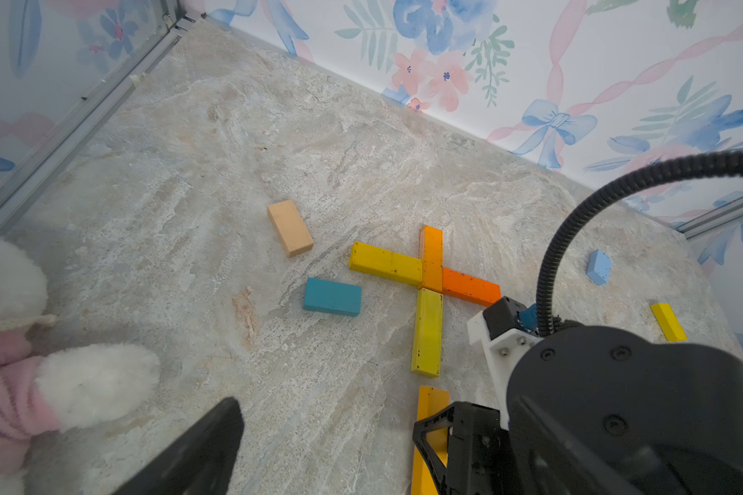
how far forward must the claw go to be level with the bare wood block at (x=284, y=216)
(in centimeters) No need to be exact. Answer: About 23 cm
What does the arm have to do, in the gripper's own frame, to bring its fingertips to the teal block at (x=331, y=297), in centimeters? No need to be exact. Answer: Left: 5 cm; down: 9 cm; forward: 18 cm
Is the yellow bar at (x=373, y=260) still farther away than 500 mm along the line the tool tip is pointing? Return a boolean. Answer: False
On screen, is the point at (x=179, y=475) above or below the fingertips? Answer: Below
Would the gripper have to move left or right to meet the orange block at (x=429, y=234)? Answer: Right
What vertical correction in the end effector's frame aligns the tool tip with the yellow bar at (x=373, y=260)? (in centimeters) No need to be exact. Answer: Down: 7 cm
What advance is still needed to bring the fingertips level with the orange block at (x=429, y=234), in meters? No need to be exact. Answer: About 0.28 m
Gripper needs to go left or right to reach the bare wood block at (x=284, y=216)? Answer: Left
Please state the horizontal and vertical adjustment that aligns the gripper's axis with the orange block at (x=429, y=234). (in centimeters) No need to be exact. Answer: Right: 7 cm; down: 7 cm
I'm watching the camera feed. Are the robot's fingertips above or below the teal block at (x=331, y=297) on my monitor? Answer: Below
